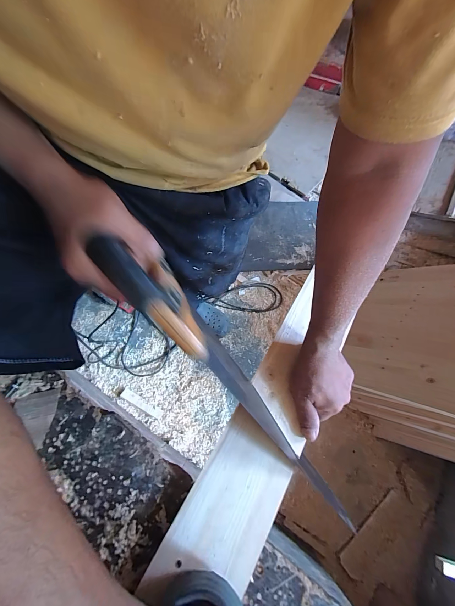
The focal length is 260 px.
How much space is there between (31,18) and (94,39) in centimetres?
3.3

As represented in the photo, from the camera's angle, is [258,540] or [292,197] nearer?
[258,540]

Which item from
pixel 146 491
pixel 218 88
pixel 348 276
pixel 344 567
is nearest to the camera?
pixel 218 88

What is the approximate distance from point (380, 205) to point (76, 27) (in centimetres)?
25.7

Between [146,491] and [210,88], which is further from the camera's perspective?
[146,491]

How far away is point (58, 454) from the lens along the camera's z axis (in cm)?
31.6

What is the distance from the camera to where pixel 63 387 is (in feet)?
1.142

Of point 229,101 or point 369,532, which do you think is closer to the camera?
point 229,101

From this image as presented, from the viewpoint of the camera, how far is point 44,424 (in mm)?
310

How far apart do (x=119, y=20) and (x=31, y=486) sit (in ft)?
1.063

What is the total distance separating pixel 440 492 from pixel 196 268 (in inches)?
44.08

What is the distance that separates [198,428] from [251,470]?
0.764 m

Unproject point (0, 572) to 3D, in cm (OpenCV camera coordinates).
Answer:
(-14.6, 17.3, 16.6)

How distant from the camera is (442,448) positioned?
2.707 feet

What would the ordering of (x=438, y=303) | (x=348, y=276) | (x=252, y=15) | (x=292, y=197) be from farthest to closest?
1. (x=292, y=197)
2. (x=438, y=303)
3. (x=348, y=276)
4. (x=252, y=15)

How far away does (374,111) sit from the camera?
192 millimetres

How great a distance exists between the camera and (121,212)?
217 millimetres

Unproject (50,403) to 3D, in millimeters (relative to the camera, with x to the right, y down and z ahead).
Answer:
(-225, 128, 329)

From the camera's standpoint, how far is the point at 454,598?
63.3 centimetres

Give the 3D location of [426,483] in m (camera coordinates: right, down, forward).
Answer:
(0.700, 0.634, 0.907)

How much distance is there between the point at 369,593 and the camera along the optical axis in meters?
0.760

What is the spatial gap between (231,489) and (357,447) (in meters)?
0.925

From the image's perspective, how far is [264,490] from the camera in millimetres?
309
